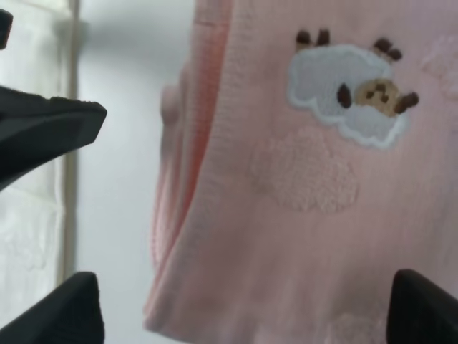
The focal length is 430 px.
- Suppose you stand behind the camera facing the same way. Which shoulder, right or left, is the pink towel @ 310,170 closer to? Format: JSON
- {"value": "right"}
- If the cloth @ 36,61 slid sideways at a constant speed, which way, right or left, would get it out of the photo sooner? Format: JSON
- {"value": "left"}
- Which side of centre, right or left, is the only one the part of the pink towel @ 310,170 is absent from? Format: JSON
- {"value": "left"}
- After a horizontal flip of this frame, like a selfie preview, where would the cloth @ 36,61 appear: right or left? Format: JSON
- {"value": "right"}
